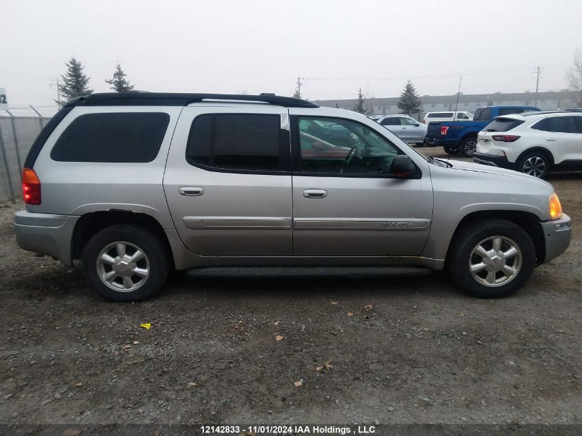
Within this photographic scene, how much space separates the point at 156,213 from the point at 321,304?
1719mm

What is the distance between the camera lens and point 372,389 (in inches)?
112

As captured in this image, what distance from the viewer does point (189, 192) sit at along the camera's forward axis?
388cm

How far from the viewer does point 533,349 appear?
3.30 m

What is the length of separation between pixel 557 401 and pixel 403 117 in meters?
20.8

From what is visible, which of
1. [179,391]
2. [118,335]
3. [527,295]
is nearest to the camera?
[179,391]

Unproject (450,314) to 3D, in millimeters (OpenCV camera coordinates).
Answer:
(1411, 853, 3876)

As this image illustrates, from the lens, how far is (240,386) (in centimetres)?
287

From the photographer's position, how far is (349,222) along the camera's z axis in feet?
13.0

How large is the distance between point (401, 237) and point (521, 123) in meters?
8.06

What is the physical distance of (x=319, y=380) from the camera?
9.61ft

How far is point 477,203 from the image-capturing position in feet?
13.0

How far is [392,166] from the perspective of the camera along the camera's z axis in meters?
3.87

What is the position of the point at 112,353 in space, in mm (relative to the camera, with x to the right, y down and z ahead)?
(-1342, 1014, 3290)

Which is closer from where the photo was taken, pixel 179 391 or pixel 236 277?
pixel 179 391

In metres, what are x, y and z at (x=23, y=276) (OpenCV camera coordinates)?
(-2.97, 0.65, 4.87)

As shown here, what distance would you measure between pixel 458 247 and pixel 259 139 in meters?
2.10

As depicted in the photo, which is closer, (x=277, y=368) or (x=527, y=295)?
(x=277, y=368)

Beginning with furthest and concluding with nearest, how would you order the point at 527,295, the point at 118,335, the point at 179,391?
the point at 527,295
the point at 118,335
the point at 179,391

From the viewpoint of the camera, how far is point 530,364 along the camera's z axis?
311 cm

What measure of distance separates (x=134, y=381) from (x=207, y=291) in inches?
61.8

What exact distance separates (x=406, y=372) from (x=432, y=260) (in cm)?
139
